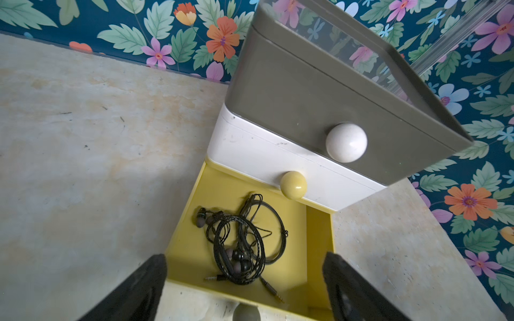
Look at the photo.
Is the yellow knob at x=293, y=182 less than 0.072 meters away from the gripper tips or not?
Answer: No
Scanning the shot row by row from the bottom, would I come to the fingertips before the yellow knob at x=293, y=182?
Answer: Yes
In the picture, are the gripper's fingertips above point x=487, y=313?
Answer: Yes
